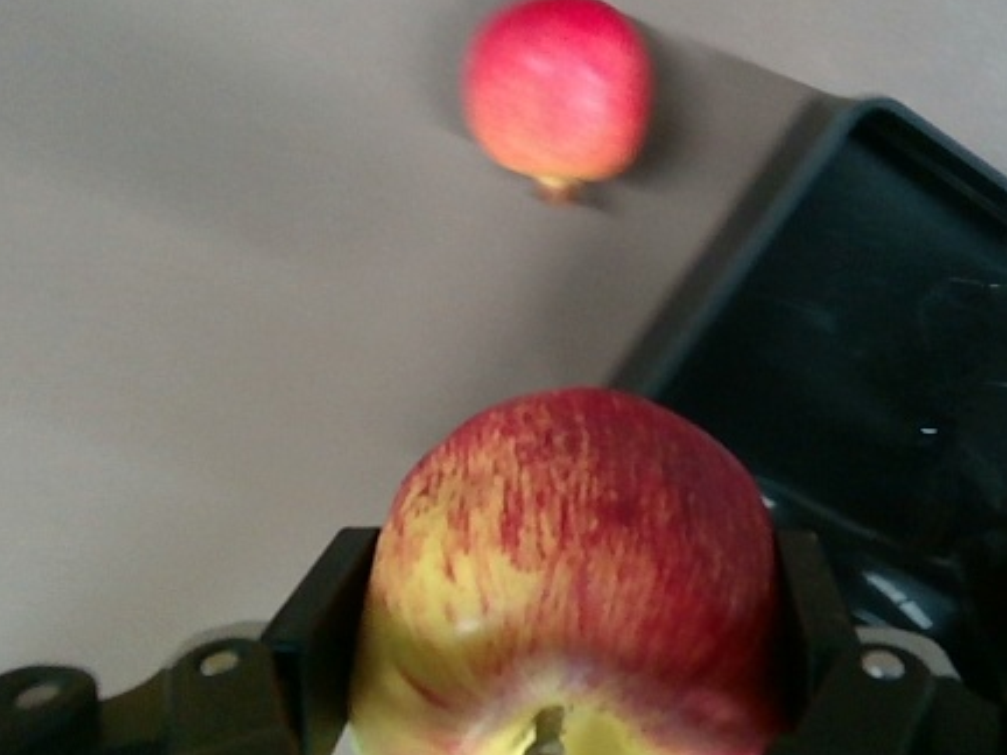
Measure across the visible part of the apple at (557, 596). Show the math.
Real span ≈ 6.3 cm
Edges: (367, 596), (777, 596)
Span in pixels = 777 - 367 = 410 px
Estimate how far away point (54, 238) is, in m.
0.442
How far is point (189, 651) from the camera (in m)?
0.113
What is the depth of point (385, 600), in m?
0.133
